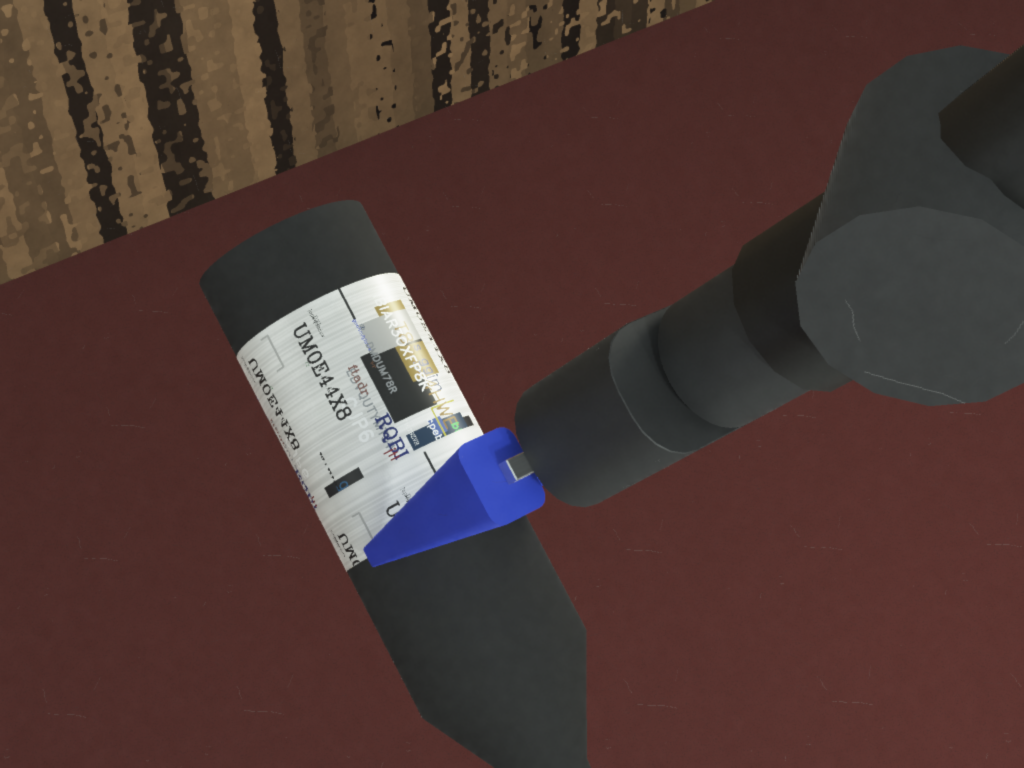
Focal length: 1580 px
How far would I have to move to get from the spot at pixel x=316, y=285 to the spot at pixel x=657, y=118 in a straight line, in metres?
approximately 2.09 m

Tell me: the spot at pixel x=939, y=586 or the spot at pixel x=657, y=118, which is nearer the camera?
the spot at pixel x=939, y=586

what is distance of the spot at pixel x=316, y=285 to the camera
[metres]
approximately 0.73 m

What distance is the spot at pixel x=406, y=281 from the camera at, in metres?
approximately 2.46 m

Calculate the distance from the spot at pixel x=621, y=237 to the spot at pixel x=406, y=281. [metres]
approximately 0.35 m

